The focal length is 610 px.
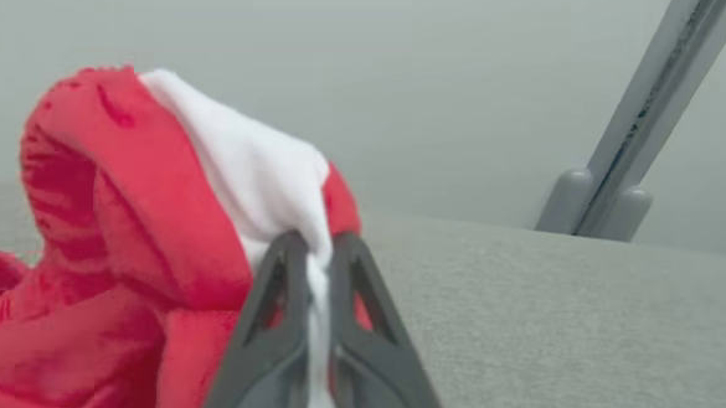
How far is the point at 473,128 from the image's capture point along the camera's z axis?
2.002 feet

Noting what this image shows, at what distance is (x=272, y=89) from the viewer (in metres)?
0.611

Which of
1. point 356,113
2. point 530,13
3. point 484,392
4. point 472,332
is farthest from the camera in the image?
point 356,113

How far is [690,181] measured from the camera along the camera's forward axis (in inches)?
24.01

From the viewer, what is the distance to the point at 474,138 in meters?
0.616

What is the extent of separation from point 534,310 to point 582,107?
310 mm

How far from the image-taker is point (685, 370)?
1.038 ft

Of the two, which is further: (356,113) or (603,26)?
(356,113)

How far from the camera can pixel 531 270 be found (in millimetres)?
364

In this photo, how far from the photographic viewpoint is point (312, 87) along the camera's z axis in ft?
1.989

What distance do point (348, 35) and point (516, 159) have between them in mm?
210

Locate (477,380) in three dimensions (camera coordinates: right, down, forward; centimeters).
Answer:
(5.2, 8.1, 28.1)

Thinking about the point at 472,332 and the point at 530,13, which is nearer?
the point at 472,332

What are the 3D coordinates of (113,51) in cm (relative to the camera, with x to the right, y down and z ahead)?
(-25.0, -15.3, 59.8)

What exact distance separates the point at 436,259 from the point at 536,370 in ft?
0.285

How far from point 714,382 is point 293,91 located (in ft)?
1.432

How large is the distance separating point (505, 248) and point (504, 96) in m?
0.244

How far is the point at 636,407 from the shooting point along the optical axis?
28.8 centimetres

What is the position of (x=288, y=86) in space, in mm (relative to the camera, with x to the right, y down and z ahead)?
(-75, -118, 607)

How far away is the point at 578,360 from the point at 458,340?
0.062 meters

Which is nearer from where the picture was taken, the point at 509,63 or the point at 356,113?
the point at 509,63

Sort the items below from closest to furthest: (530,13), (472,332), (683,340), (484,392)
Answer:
(484,392)
(472,332)
(683,340)
(530,13)

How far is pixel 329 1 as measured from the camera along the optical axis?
0.543 meters
